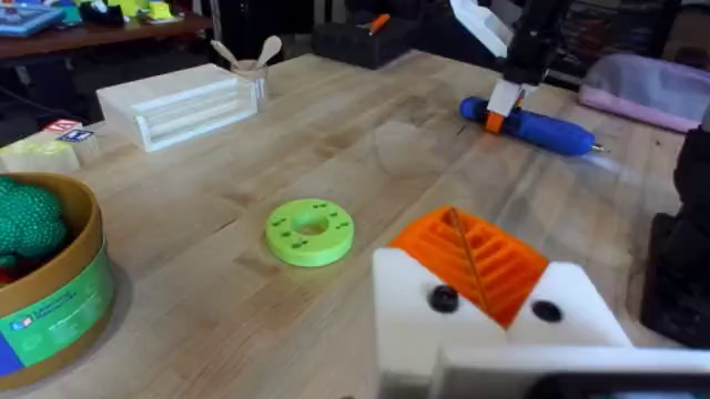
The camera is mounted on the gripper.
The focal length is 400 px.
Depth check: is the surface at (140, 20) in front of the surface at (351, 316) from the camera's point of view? No.
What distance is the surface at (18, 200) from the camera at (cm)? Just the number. 29.0
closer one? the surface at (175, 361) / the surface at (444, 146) surface at (175, 361)
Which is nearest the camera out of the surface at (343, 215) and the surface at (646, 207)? surface at (343, 215)
